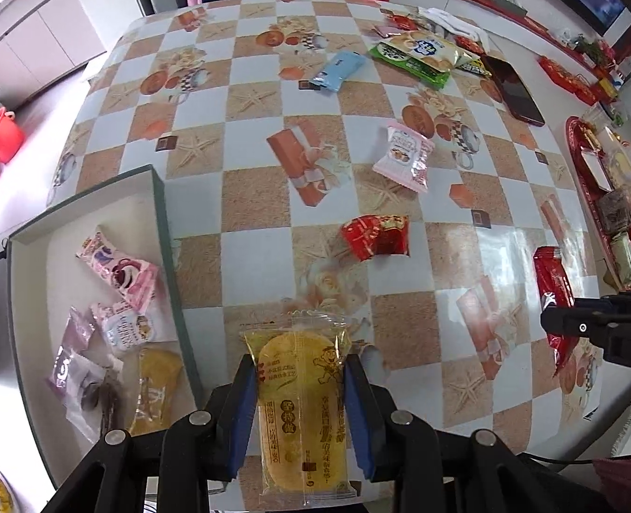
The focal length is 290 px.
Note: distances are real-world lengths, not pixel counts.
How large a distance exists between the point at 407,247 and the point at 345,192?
77mm

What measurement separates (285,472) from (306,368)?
1.85 inches

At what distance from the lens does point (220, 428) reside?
0.07 metres

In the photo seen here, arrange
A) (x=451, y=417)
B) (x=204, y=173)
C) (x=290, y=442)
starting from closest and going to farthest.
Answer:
(x=290, y=442) → (x=451, y=417) → (x=204, y=173)

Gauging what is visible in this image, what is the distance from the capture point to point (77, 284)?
0.21m

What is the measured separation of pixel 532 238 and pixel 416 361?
0.21m

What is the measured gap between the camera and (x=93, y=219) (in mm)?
233

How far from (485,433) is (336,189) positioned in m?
0.23

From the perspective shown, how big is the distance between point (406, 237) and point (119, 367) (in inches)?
10.51

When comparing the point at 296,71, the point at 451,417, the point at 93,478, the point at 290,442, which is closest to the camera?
the point at 93,478

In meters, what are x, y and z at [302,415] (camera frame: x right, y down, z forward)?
(-0.005, 0.061, 0.099)

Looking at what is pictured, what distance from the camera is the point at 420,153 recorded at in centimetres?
26.5

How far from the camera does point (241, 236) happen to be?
245mm

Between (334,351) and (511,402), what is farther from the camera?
(511,402)

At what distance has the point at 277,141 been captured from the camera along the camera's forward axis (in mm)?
274

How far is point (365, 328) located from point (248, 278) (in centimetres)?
10.6

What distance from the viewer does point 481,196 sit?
0.915ft

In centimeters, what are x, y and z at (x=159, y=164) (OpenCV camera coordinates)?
(-15.9, -10.0, 25.9)

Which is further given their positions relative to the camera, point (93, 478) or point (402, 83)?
point (402, 83)

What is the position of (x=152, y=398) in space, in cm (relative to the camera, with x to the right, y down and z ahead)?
(-12.9, 11.0, 18.2)

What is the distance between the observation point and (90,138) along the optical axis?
263 millimetres

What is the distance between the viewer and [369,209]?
10.26 inches

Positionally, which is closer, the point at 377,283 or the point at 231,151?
the point at 377,283
